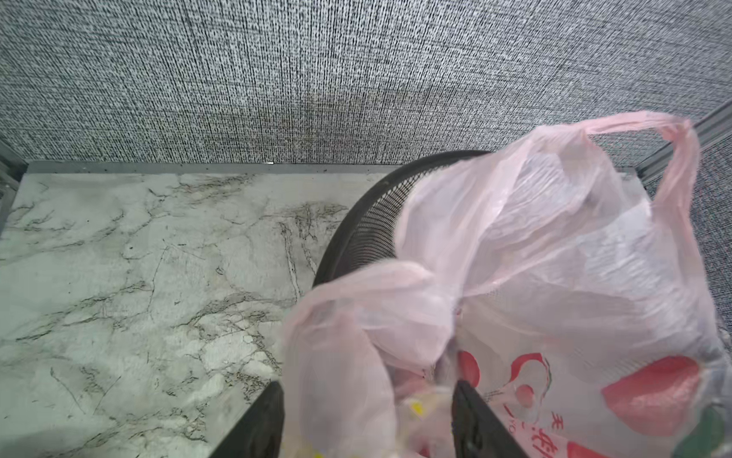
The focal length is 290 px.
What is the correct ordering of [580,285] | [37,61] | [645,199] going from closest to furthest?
[645,199] < [580,285] < [37,61]

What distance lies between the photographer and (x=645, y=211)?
0.18 meters

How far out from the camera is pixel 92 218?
36.5 centimetres

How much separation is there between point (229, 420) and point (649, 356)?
9.65 inches

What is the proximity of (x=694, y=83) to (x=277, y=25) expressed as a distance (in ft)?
2.19

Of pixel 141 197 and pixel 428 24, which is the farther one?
pixel 141 197

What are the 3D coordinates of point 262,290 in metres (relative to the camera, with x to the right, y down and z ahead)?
(-0.136, 0.076, 0.374)

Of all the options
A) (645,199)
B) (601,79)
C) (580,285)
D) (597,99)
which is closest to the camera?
(645,199)

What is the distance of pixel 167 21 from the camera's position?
11.79 inches

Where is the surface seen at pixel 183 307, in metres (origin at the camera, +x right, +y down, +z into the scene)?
(-0.221, 0.090, 0.346)

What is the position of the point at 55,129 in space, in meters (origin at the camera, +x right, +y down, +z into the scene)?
(-0.403, -0.121, 0.370)

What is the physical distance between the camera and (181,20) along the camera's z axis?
0.30 meters

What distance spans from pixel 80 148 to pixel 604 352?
0.62 meters

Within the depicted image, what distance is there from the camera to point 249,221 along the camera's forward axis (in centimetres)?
40.9

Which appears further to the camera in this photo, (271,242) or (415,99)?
(415,99)

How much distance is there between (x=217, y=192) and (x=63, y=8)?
21.9 centimetres

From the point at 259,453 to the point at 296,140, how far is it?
1.408 ft

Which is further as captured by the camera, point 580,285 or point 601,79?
point 601,79

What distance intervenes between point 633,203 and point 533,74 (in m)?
0.34

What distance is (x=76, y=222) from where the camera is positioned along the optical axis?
359 mm

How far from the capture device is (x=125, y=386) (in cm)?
30.4

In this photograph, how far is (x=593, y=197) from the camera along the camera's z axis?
186mm

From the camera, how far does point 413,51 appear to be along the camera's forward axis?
0.37m
